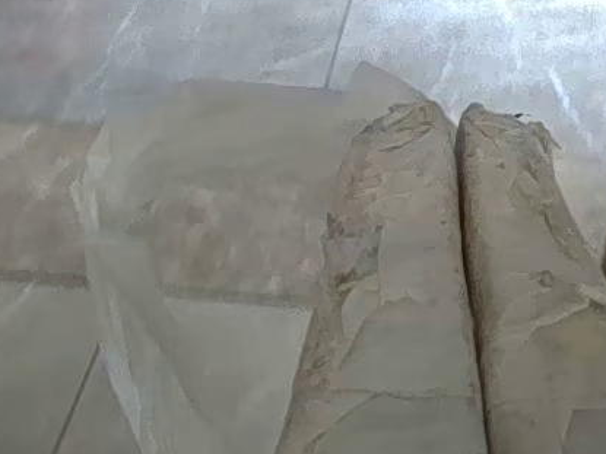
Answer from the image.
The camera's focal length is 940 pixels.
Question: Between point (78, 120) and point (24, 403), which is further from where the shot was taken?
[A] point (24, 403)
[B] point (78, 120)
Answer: B

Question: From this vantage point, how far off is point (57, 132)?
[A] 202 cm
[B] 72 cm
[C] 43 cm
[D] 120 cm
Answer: D

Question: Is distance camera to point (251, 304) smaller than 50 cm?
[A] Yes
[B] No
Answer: B

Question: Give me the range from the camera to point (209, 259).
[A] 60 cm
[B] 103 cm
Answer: B

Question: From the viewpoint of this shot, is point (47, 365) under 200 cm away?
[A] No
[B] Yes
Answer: B

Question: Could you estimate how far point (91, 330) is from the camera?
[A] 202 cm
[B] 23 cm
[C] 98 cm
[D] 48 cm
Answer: C

